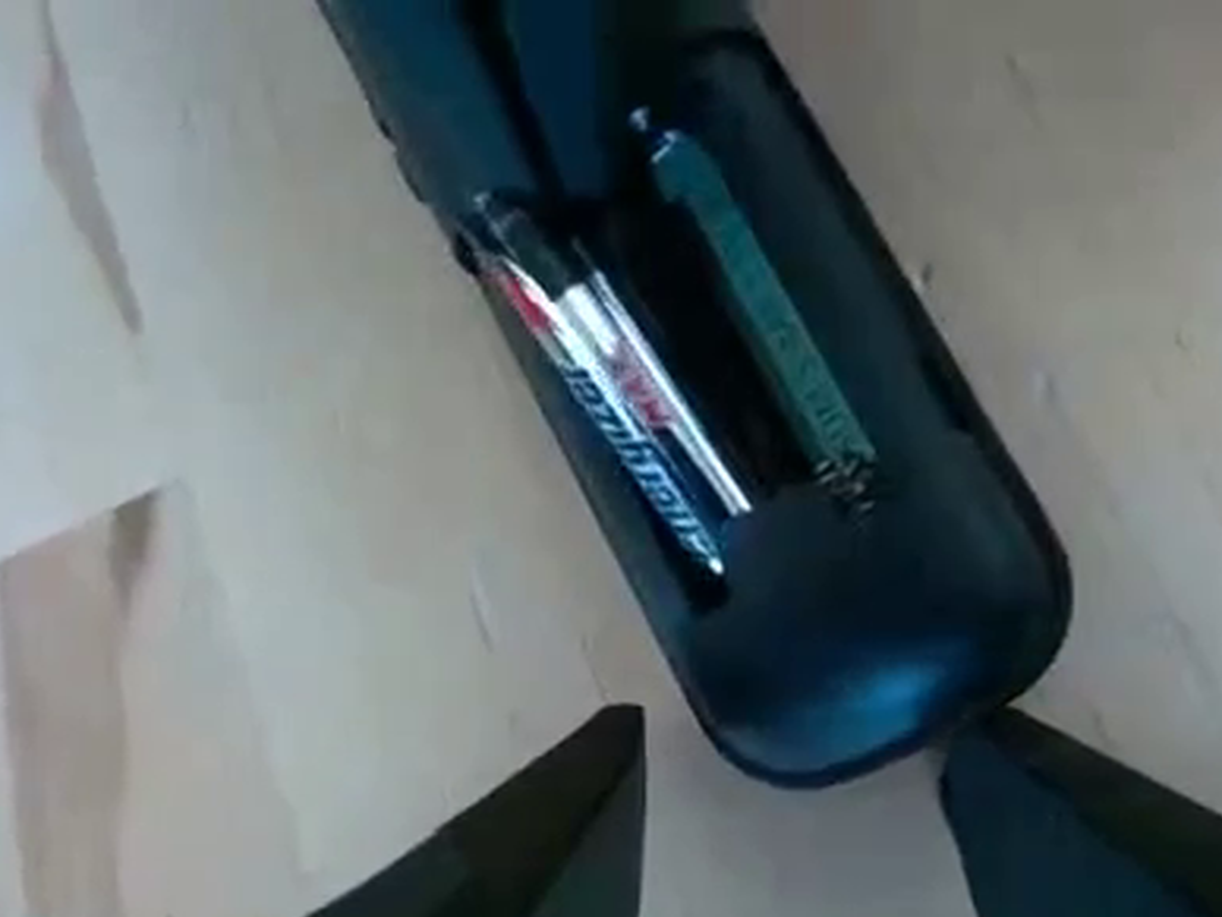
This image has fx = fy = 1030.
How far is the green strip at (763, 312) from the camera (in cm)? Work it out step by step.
Real size ≈ 3.8 cm
Edges: (664, 132), (858, 482)
Size in the image = √((858 - 664)² + (482 - 132)²) = 400 px
Distance = focal length × real size / size in the image = 1030 × 3.8 / 400 = 9.8 cm
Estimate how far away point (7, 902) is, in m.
0.122
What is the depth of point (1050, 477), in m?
0.104
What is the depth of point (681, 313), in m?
0.095
